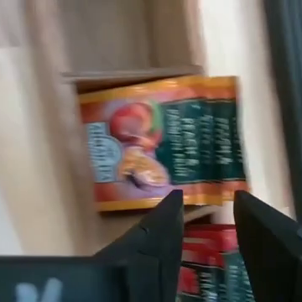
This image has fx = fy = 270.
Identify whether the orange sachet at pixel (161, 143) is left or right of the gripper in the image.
Left, no doubt.
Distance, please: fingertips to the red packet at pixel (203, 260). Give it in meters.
Roughly 0.040 m.
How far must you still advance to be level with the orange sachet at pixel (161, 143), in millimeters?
34 mm ahead.
